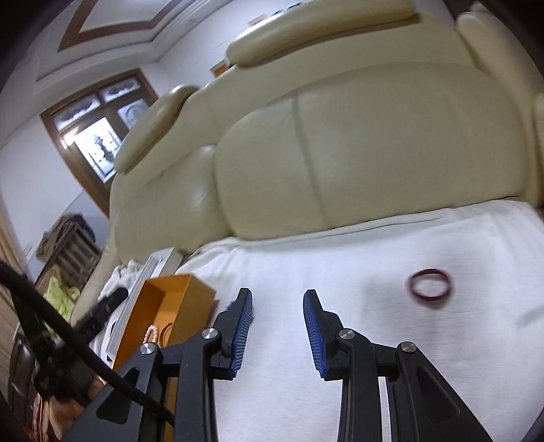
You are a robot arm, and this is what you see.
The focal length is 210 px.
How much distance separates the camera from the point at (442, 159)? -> ~220 mm
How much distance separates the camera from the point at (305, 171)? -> ~317 mm
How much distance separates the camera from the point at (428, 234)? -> ~239 mm
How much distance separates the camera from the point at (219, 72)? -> ~2884 mm
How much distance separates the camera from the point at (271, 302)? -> ~295 mm
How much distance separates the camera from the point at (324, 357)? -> ~71 mm
